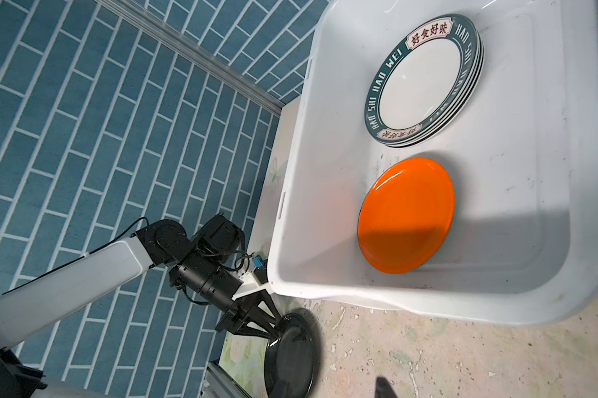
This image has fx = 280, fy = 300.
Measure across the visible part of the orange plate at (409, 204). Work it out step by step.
Real size ≈ 15.0 cm
Opposite edges: (379, 270), (433, 161)
Apparent size = √((433 - 379)² + (270 - 161)²) = 122 px
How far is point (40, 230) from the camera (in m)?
0.565
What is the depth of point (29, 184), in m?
0.557
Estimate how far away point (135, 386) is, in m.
0.661
